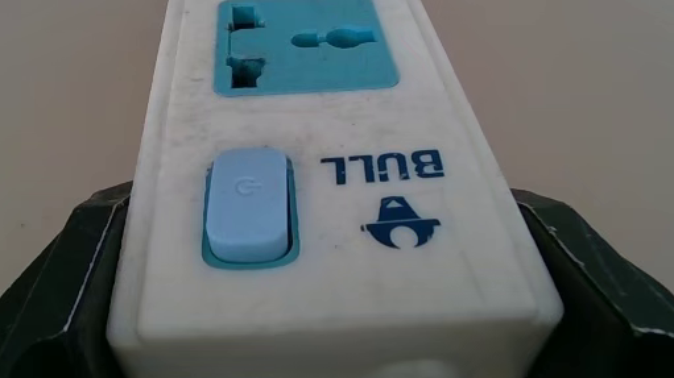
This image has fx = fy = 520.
At a 2.4 centimetres opening, is the blue button at (x=245, y=227) too wide for the gripper fingers? Write 1 for yes and 0 for no. -> 0
Please state how far the blue button at (x=245, y=227) has to travel left/right, up/down and forward/back, in directions relative to the camera, to get to the power strip at (x=331, y=256). -> 1.1 centimetres to the right / 0.4 centimetres down / 0.1 centimetres forward
